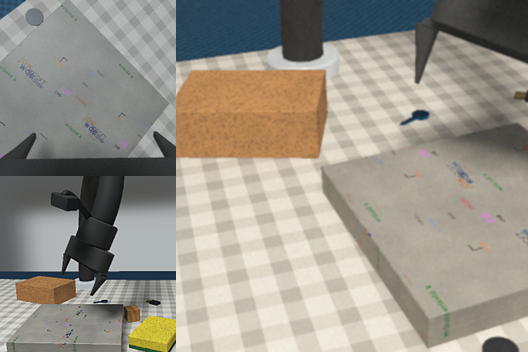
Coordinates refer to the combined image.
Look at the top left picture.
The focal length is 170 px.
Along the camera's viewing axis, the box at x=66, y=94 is 221 mm out.
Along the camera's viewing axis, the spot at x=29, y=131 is 211 mm out.
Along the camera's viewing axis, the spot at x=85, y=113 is 226 mm out.
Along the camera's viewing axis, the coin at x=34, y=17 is 240 mm out.
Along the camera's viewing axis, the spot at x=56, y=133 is 218 mm out.
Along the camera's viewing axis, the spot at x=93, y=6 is 260 mm out.
